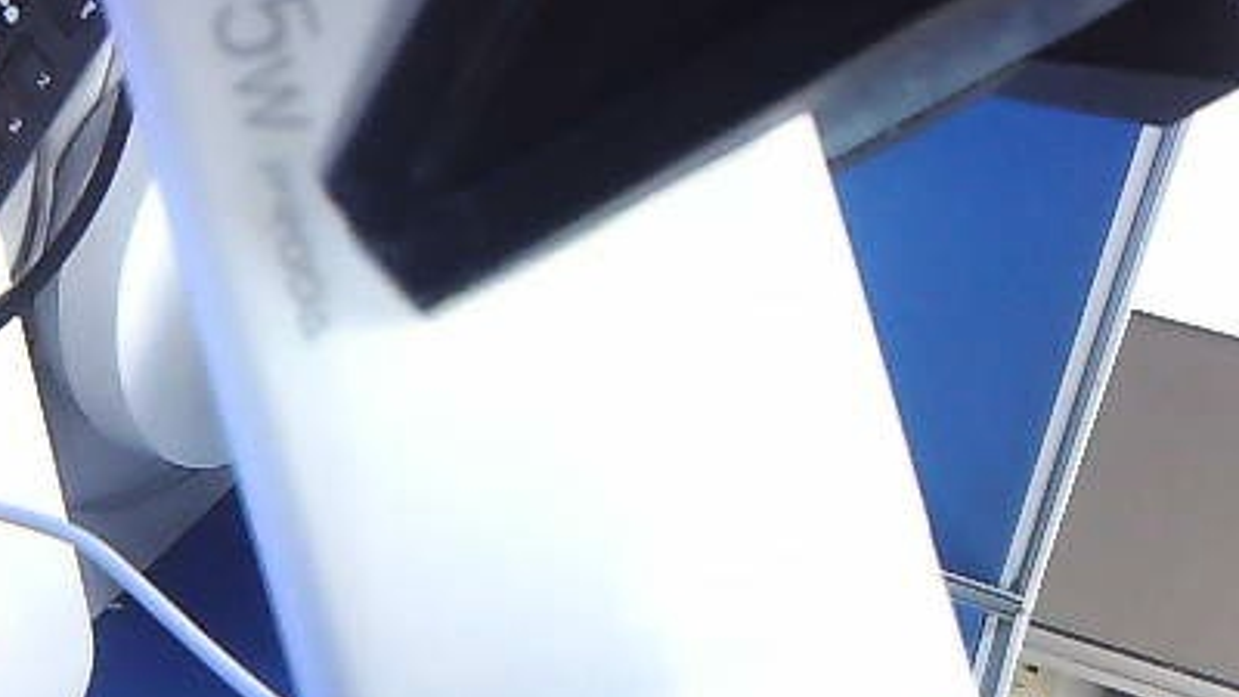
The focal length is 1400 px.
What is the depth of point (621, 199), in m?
0.091
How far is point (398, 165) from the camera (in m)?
0.091
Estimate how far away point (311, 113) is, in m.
0.096
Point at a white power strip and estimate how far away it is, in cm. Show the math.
Location: (590, 528)
Edges: (223, 413), (847, 240)
Apparent span = √((847 − 223)² + (413 − 240)²) = 648 px
Physical span ≈ 4.5 cm
Depth = focal length × physical span ÷ apparent span = 1400 × 4.5 ÷ 648 = 9.7 cm
